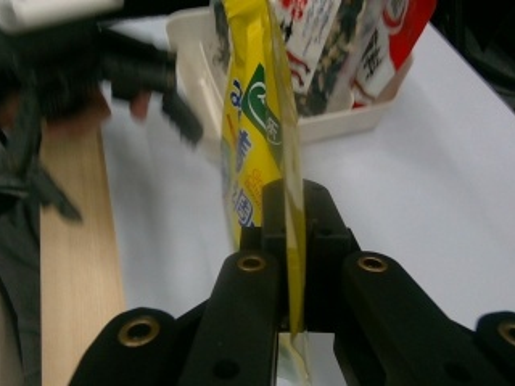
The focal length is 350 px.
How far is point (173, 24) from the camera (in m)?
0.357
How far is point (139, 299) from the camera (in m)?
0.299
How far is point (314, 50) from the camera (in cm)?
32.2
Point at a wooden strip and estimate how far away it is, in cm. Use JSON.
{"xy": [82, 298], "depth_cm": 31.4}
